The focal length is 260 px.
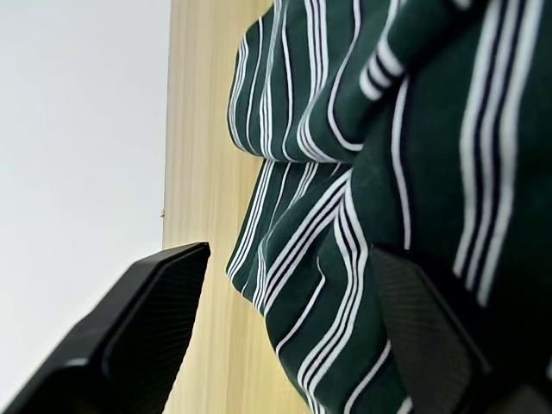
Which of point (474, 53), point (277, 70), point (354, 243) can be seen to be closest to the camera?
point (474, 53)

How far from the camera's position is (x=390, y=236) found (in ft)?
0.272

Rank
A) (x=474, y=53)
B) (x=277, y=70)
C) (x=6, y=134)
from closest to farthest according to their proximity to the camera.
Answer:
(x=474, y=53) → (x=277, y=70) → (x=6, y=134)

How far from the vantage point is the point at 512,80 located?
0.061 meters

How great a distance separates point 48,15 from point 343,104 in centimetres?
64.6

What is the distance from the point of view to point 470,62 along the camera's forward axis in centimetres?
6.7

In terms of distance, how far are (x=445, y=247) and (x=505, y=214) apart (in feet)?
0.052

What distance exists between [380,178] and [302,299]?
63mm

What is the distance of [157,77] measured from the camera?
21.52 inches

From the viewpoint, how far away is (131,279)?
0.065m

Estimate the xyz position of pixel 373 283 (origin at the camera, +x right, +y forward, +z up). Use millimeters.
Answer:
(31, 86, -19)

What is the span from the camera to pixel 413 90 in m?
0.076

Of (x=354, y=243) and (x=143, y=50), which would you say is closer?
(x=354, y=243)

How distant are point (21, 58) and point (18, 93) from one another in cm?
6.1

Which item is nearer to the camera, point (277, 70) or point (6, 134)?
point (277, 70)

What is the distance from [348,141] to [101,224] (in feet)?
1.965

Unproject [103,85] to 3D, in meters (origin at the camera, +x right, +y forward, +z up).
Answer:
(-0.343, 0.507, 0.269)

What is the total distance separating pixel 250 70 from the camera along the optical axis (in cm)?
18.5

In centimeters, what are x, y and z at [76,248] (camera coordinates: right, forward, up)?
(-41.3, 52.9, -4.9)

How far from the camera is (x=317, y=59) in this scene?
12.7 centimetres

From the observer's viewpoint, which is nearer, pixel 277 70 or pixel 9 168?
pixel 277 70

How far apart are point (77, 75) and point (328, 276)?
626mm

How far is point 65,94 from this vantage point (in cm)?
48.0
